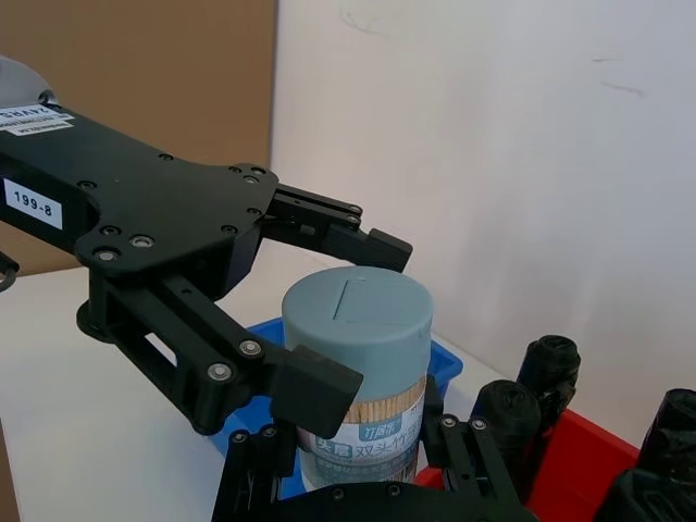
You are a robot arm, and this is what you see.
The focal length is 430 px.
depth of the spot at x=484, y=53
Use metres.

0.490

i need the depth for the spot at x=211, y=203
Use metres.

0.135

Tell me how far into the scene the spot at x=291, y=199 sits, measured from the camera. Use metres.

0.170

Who is nearer to the camera, the spot at x=457, y=269 or the spot at x=276, y=476?

spot at x=276, y=476

Which has the lower depth value, the spot at x=494, y=331 or the spot at x=153, y=311?

spot at x=153, y=311

